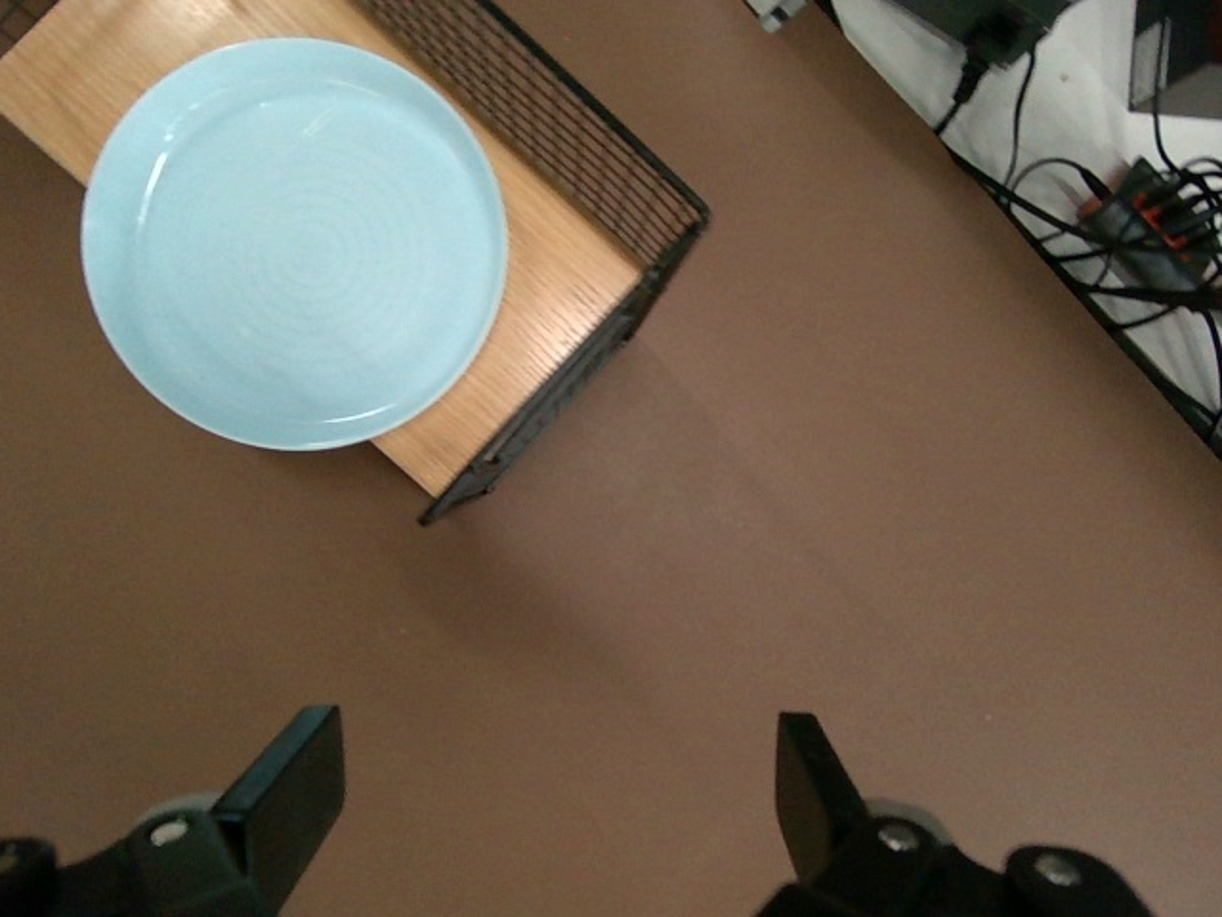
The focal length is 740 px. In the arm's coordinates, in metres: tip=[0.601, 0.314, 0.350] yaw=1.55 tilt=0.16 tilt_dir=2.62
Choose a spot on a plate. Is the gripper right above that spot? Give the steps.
Plate: pixel (294, 239)
Spot straight below the gripper: (557, 558)
Offset right in the picture ≈ -0.123 m
Offset up in the picture ≈ 0.168 m
Picture right, in the arm's axes = (cos(yaw), sin(yaw)) = (cos(1.55), sin(1.55)) = (0.021, 1.000)
Picture up, in the arm's axes = (-sin(yaw), cos(yaw)) = (-1.000, 0.021)
Move = offset right · picture right + offset up · picture up = -0.123 · (0.021, 1.000) + 0.168 · (-1.000, 0.021) = (-0.171, -0.119) m
Goal = tip + move = (0.601, 0.314) + (-0.171, -0.119) = (0.430, 0.195) m
Distance to move = √((-0.171)² + (-0.119)²) = 0.208 m
Lined up (within 0.02 m)? 0.208 ≥ 0.02, so no
